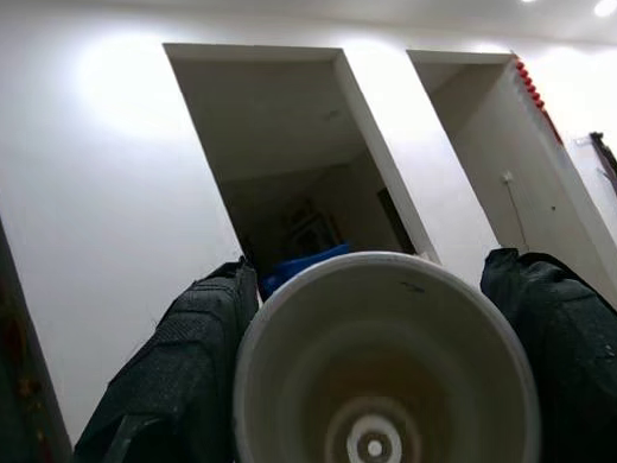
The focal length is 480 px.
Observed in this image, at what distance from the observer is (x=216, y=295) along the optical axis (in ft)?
0.27

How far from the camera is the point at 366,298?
0.08m

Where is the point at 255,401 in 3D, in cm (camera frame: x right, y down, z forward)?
(-0.8, 2.6, 7.5)

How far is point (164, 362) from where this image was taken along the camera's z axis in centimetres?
6.6

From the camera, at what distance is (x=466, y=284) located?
0.246 ft

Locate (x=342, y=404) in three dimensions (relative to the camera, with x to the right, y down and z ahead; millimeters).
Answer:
(6, 30, 84)

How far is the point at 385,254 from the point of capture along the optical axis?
0.256 feet

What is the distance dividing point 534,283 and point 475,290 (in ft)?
0.04

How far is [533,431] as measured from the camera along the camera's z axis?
0.07 m

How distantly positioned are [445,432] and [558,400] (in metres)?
0.02

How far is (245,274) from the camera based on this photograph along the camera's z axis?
0.299ft

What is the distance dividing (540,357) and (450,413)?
0.02m

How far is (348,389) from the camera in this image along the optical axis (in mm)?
84

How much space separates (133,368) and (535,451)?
58 mm

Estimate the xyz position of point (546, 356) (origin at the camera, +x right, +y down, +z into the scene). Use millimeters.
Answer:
(35, 18, 70)

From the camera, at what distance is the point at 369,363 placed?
8.4cm

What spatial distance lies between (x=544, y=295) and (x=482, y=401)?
0.02 metres
